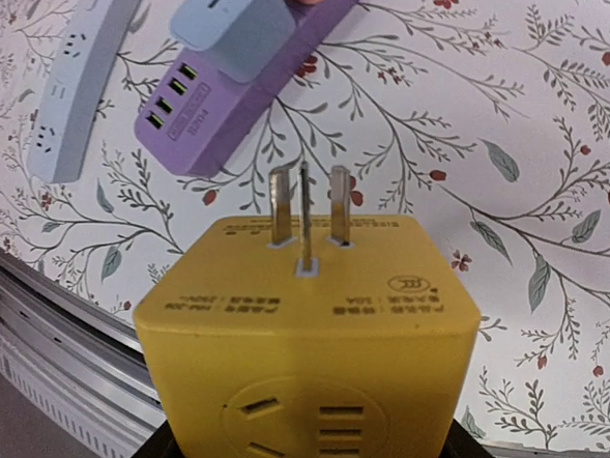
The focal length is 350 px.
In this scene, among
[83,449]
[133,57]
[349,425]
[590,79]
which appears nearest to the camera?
[349,425]

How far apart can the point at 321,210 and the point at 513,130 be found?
0.360ft

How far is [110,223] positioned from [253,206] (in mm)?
112

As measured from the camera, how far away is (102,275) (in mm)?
229

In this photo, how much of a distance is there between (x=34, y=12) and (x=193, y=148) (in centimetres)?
29.3

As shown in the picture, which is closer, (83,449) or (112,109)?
(112,109)

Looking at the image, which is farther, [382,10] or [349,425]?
[382,10]

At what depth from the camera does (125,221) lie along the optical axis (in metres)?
0.218

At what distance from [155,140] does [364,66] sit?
11.6 cm

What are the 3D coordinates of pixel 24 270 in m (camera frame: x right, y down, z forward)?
(-0.268, 0.039, 0.262)

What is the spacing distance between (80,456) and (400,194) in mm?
401

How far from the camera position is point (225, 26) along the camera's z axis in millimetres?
112

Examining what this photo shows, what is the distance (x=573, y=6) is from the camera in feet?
0.440

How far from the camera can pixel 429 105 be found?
0.164 metres

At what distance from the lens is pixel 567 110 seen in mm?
144

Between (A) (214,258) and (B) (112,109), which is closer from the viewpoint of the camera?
(A) (214,258)

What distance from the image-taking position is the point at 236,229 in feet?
0.303

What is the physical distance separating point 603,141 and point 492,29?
0.281 ft

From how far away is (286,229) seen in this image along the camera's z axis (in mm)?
86

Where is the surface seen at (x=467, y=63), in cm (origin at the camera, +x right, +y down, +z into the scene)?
(8.4, -8.6, 15.6)

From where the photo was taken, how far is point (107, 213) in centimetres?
22.2

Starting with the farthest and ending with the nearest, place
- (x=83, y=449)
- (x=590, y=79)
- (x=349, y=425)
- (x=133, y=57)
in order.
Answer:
(x=83, y=449) → (x=133, y=57) → (x=590, y=79) → (x=349, y=425)

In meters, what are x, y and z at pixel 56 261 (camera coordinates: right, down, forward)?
(-0.207, 0.027, 0.244)
